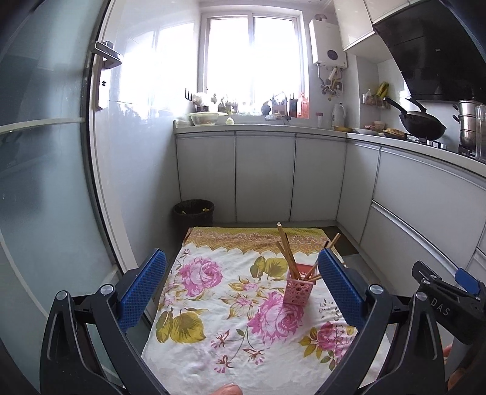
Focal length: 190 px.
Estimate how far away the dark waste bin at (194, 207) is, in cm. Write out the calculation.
Actual size ≈ 23.6 cm
Opposite edges: (174, 222), (212, 213)
Size in the image = √((212 − 174)² + (222 − 213)²) = 39 px
Depth = focal length × actual size / size in the image = 190 × 23.6 / 39 = 115.0 cm
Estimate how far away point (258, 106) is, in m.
1.67
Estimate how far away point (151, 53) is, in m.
0.63
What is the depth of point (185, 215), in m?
1.02
